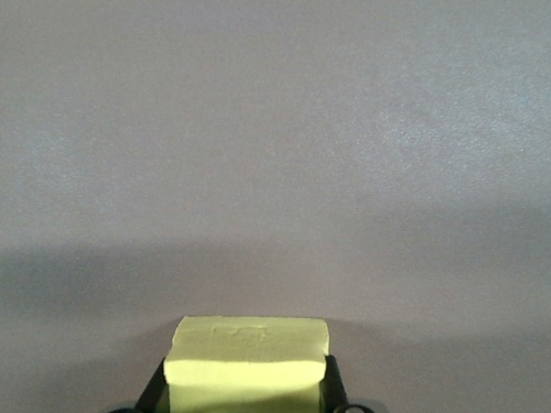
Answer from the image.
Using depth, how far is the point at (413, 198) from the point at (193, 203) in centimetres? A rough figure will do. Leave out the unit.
10
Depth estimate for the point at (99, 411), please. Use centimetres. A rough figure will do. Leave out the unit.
19
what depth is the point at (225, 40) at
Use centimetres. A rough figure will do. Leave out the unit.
19
